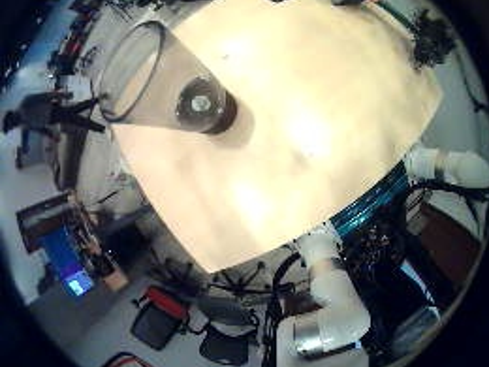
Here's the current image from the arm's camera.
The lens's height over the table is 0.336 metres.
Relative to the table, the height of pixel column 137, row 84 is 0.253 metres.
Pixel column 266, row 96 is 0.000 metres above the table.
